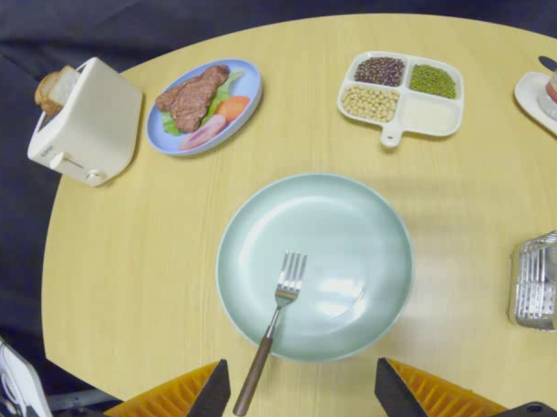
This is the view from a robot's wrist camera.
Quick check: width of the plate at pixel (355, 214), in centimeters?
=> 20.0 centimeters.
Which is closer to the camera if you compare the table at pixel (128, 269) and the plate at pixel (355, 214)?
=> The plate.
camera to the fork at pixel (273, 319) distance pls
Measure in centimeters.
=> 28.1 centimeters.
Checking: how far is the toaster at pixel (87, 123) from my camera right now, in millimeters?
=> 284 millimeters.
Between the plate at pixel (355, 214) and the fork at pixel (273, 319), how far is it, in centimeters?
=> 14.8 centimeters.
